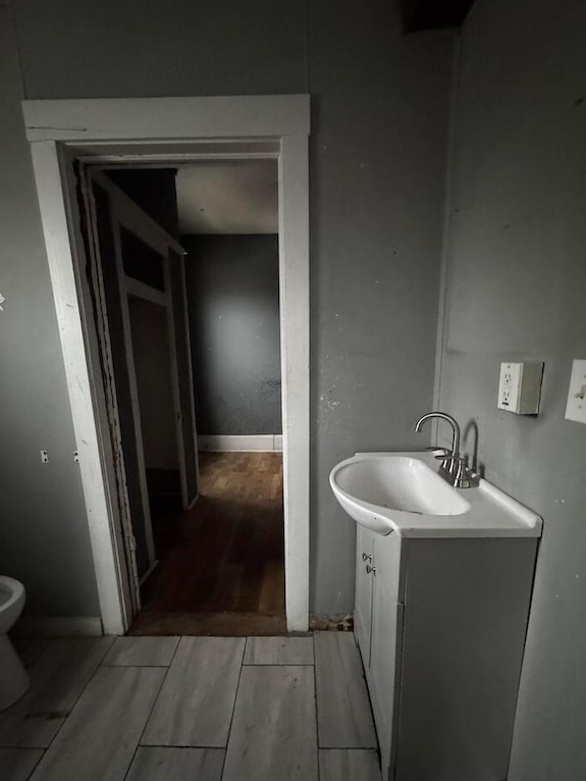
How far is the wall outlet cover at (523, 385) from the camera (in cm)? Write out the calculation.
Edge pixels: (523, 361), (522, 416)
Real span ≈ 13.4 cm
Span in pixels = sqrt((523 - 522)^2 + (416 - 361)^2) = 55 px
Focal length ≈ 330 px
Depth = focal length * real span / span in pixels = 330 * 13.4 / 55 = 80.4 cm
